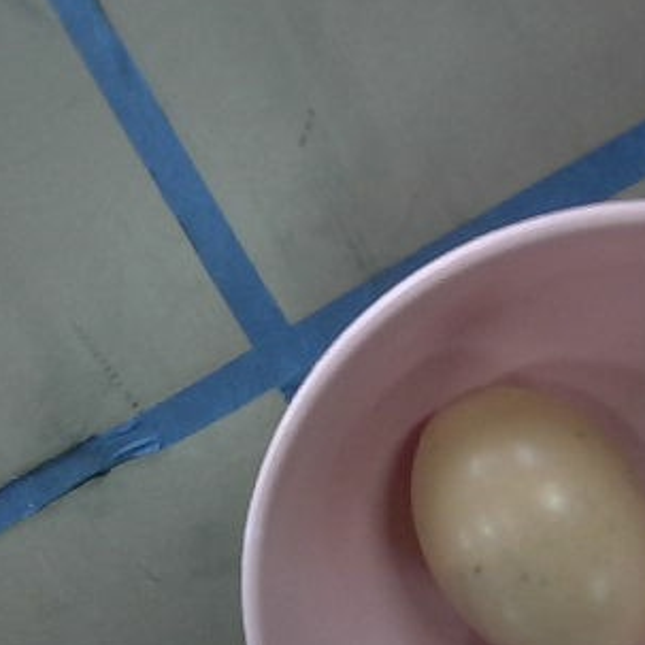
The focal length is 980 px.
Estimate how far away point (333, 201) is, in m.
0.209
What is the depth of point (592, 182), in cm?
19.7
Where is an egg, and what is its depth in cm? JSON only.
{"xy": [535, 518], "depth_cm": 18.3}
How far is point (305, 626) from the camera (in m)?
0.181
